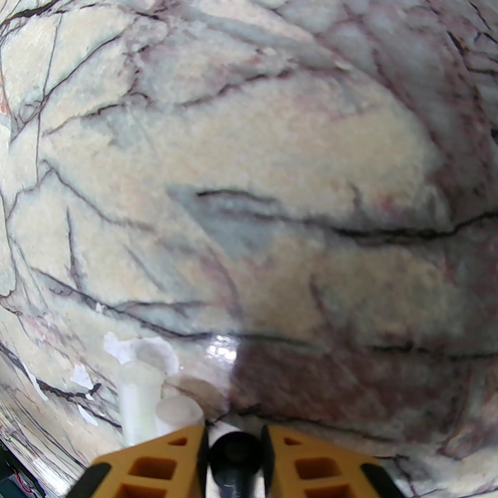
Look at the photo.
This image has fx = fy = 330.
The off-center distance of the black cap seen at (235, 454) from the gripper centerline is 0.3 cm to the left.
